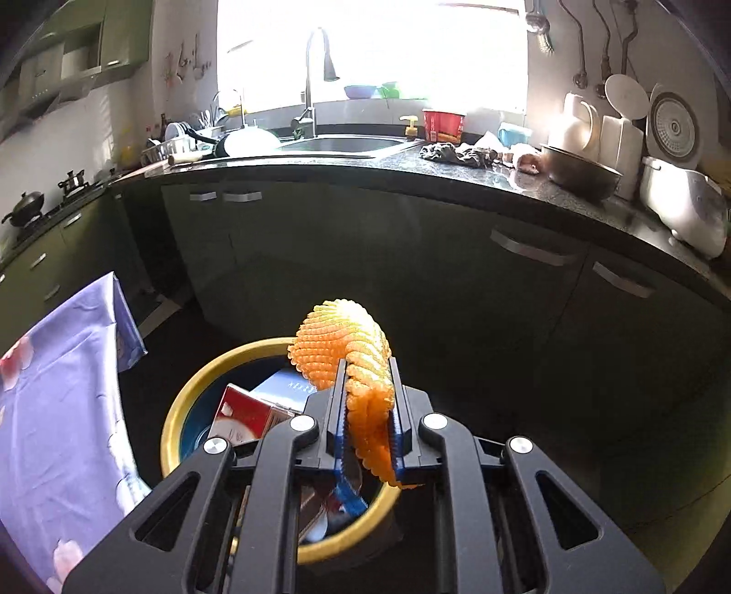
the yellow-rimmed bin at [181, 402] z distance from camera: 229 millimetres.
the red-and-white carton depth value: 196 millimetres.
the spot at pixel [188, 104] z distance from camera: 1098 millimetres.
